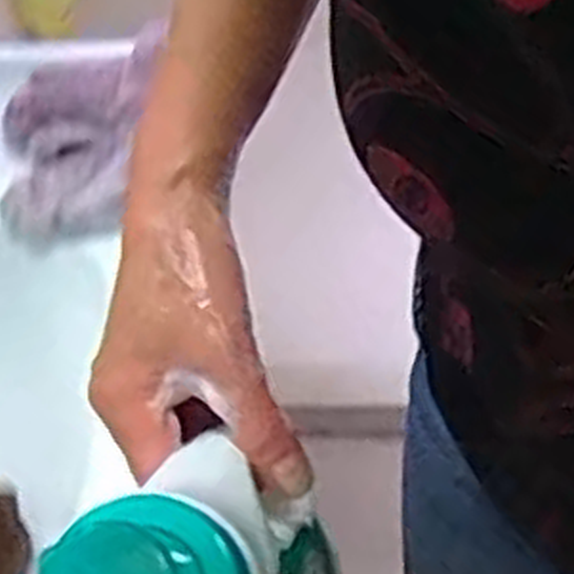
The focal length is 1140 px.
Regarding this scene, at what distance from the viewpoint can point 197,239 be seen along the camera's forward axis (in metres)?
0.431

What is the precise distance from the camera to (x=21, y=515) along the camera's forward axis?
2.604 feet

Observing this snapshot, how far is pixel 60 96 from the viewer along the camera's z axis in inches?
33.01

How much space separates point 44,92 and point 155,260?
0.451 m

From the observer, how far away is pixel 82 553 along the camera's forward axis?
0.346 metres

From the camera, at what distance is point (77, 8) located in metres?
1.950

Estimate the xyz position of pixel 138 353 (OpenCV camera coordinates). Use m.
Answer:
(-0.056, 0.025, 0.430)

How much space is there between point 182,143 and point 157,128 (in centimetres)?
1.3

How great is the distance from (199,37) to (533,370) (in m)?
0.184

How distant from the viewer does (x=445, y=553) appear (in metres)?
0.747

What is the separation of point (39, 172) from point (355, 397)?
0.814m

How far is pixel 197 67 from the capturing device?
449 mm

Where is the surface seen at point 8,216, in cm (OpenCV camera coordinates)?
(-19.6, -5.0, 81.3)

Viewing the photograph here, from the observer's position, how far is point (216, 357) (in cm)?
42.3

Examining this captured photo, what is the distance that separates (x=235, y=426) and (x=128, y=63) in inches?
17.87

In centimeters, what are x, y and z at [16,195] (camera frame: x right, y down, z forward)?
(-18.9, -6.4, 80.6)

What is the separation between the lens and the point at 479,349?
43.6cm

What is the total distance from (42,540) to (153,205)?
410mm
